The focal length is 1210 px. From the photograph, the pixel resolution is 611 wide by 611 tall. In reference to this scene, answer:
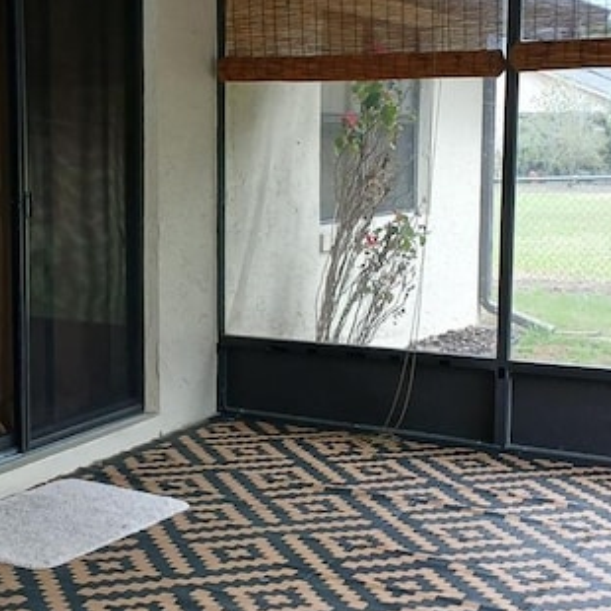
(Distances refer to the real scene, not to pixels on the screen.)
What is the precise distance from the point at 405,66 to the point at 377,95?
9.2 inches

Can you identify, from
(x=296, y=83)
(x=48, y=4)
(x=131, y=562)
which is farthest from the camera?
(x=296, y=83)

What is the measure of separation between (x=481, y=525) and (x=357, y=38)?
2198 mm

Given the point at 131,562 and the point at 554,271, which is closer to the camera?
the point at 131,562

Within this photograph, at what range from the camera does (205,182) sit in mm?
5572

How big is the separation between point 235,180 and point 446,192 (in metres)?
1.02

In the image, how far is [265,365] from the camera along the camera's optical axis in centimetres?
568

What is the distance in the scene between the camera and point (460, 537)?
13.6 ft

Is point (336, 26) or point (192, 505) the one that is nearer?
point (192, 505)

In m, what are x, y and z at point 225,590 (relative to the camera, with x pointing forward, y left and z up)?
(3.62, 0.24, -0.85)

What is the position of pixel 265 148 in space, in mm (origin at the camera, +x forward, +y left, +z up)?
(5635, 190, 732)

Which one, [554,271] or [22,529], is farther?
[554,271]

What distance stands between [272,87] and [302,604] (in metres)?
2.79

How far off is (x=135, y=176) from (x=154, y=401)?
3.27ft

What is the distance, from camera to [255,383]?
5.72 metres

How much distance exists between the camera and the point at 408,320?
5429mm

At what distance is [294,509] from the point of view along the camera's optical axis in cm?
438

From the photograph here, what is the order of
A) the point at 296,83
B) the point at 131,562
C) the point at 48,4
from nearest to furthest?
1. the point at 131,562
2. the point at 48,4
3. the point at 296,83

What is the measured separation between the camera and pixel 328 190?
553 centimetres

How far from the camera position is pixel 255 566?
3.82m

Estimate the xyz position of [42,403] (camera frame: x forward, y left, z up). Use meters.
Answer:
(4.73, 1.04, -0.39)

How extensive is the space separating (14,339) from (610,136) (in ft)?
8.13

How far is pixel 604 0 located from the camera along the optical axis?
484 cm
